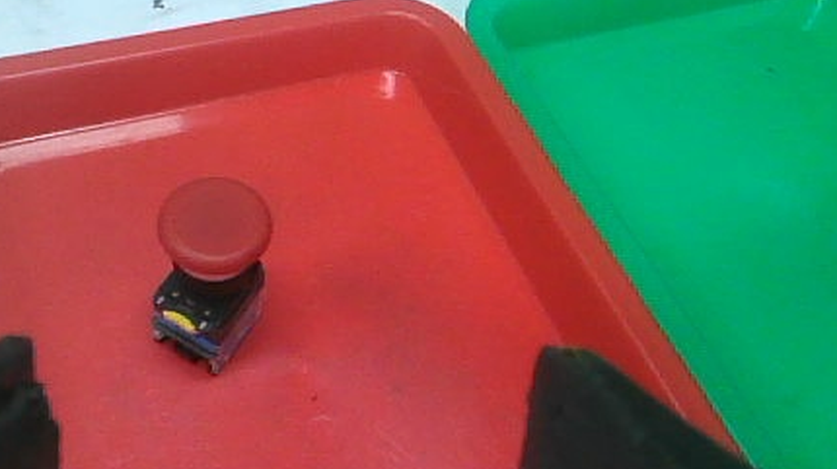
[request] Is the red button at column 213, row 222 less or more of a hazard to an arm working on the right side of the view than to one on the left?
[reply] less
[request] After mirroring the image left-to-right, is the red button at column 213, row 222 on the right or left side?
[reply] right
